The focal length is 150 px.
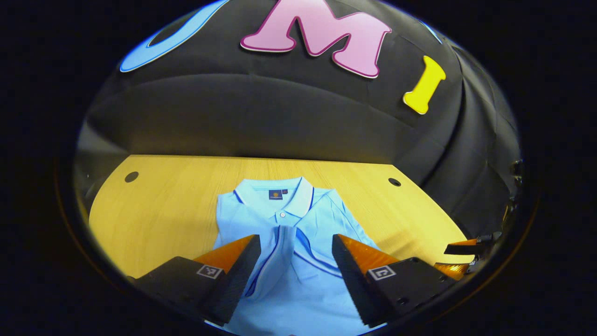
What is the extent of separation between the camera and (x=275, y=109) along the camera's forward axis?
294 mm

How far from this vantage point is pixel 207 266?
0.063 meters

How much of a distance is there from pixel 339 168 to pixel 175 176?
18.85 inches

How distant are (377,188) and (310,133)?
269mm

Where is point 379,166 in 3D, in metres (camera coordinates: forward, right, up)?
(0.547, 0.335, 0.024)

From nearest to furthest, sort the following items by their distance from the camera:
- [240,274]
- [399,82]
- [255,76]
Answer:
[240,274] → [255,76] → [399,82]

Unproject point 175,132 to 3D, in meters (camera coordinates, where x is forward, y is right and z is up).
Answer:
(0.263, -0.301, 0.108)

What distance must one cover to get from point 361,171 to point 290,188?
0.906 feet

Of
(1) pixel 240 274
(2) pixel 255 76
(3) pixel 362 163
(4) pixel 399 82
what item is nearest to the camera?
(1) pixel 240 274

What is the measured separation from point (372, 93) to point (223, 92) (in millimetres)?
345

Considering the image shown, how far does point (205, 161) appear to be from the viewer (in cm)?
36.2

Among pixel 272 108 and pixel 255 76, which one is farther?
pixel 272 108

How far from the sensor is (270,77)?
0.232 m

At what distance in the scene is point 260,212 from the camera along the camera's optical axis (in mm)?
257

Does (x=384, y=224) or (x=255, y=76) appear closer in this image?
(x=255, y=76)

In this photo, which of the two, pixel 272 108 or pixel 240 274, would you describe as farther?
pixel 272 108

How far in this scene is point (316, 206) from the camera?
0.297m

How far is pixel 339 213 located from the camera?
11.28 inches

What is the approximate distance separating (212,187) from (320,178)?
27.2cm

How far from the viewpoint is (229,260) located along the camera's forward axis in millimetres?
83

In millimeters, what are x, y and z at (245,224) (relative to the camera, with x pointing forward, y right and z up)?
(228, -89, -102)

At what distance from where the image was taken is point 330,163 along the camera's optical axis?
48.0cm

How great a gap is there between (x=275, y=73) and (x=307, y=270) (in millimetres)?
386
